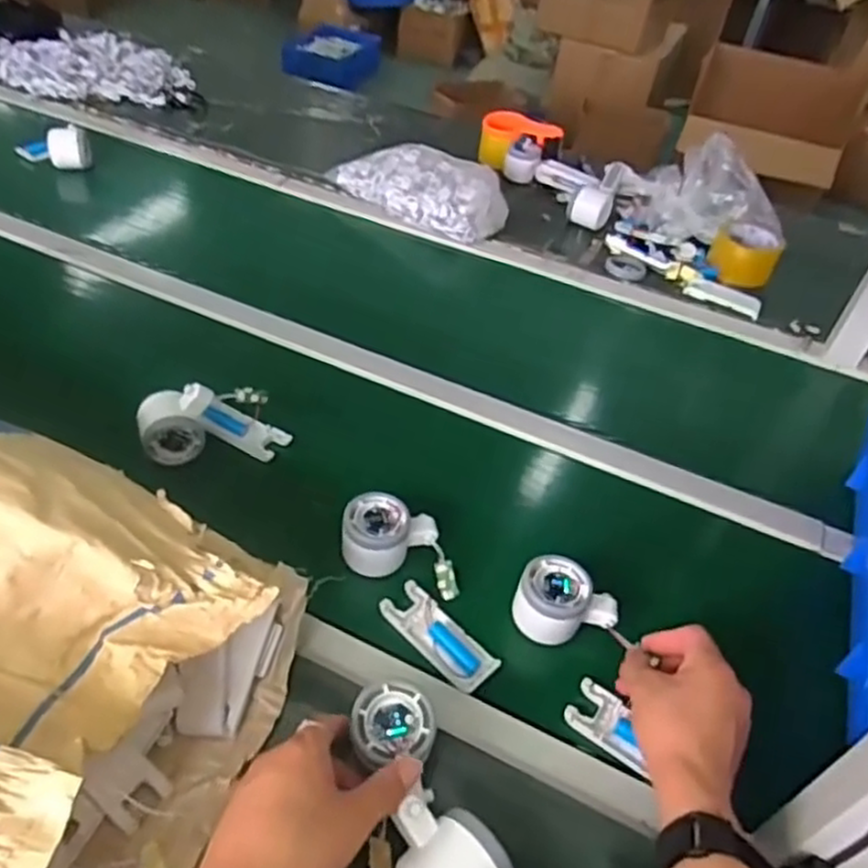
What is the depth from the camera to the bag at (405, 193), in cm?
115.5
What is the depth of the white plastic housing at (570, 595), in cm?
60.5
